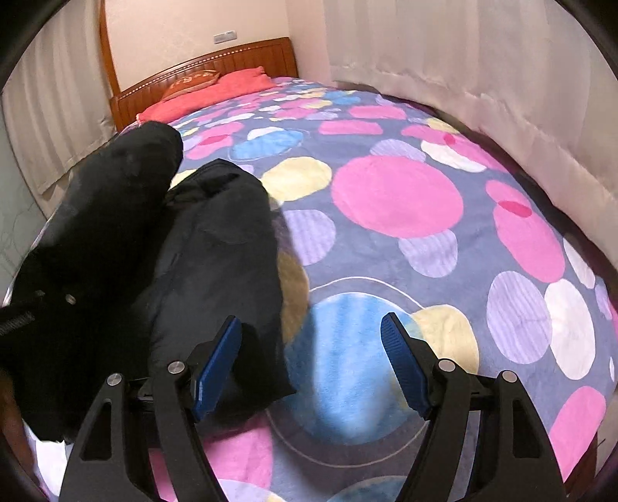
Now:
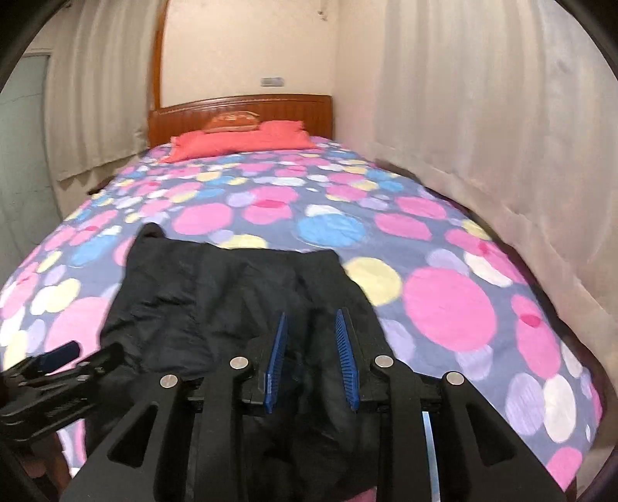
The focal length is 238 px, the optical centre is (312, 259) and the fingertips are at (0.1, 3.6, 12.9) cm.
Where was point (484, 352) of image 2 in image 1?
[444, 239]
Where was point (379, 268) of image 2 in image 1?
[308, 164]
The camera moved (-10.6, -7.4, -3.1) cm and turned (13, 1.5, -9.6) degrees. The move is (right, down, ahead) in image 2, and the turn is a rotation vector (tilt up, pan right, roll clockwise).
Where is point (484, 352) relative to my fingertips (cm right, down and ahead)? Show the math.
Same point in image 1: (444, 239)
Lens distortion: too large to triangulate
Depth ≈ 23.5 cm
Right of the camera ≈ 22.6 cm
Down from the camera ≈ 12.3 cm
From the fingertips = (right, down, depth) - fingertips = (22.6, 12.3, 23.5) - (0.1, 3.6, 12.9) = (22.5, 8.7, 10.6) cm
Would closing now pinch that exact spot? no
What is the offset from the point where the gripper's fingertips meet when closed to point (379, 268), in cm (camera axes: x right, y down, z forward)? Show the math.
Same point in image 1: (308, 164)
Lens distortion: small
Corrected for the turn = (308, 164) rotated by (-13, -1.5, 9.6) degrees = (313, 222)
Shift in x = 313 - 379 = -66 px
Pixels from centre = 313 - 312 = 1 px
Depth = (focal length · move right - pixels from centre · move ahead) / shift = (238 · (-10.6) - 1 · (-3.1)) / (-66) = (-2522.8 - (-3.1)) / (-66) = -2519.7 / (-66) = 38.2 cm
Right of the camera ≈ 11.0 cm
Down from the camera ≈ 1.4 cm
From the fingertips = (right, down, depth) - fingertips = (11.0, 1.4, 38.2) - (0.1, 3.6, 12.9) = (10.9, -2.2, 25.3) cm
Would closing now pinch that exact spot? no
